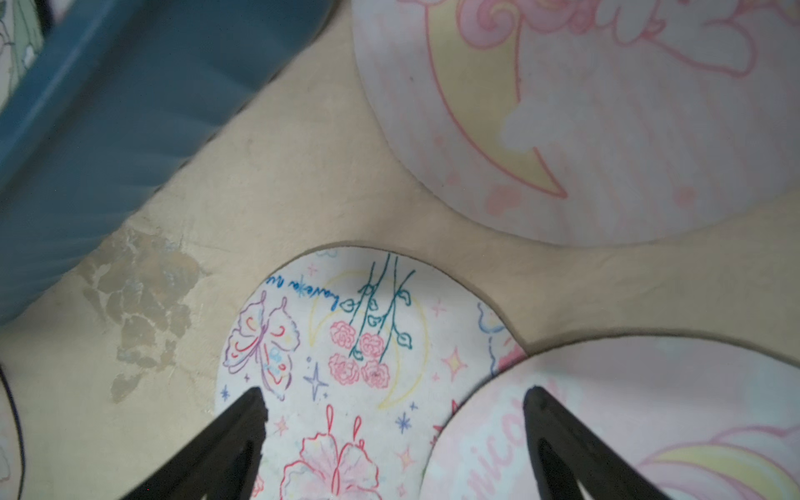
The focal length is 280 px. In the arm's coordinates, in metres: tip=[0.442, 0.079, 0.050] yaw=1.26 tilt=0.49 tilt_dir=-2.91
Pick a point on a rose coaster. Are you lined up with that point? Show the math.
Rose coaster: pixel (365, 342)
Going straight down, the gripper lands at: (415, 366)
Offset right in the picture ~ -0.024 m
Offset up in the picture ~ 0.008 m
Picture right, in the arm's axes = (cos(yaw), sin(yaw)) = (cos(1.26), sin(1.26)) = (0.306, 0.952)
Picture up, in the arm's axes = (-sin(yaw), cos(yaw)) = (-0.952, 0.306)
Move = offset right * picture right + offset up * picture up = -0.024 * (0.306, 0.952) + 0.008 * (-0.952, 0.306) = (-0.015, -0.020) m
Goal = tip + move = (0.442, 0.079) + (-0.015, -0.020) = (0.427, 0.059) m
Length of the move = sqrt((-0.015)**2 + (-0.020)**2) = 0.025 m
Lined up (within 0.02 m)? 0.025 >= 0.02, so no
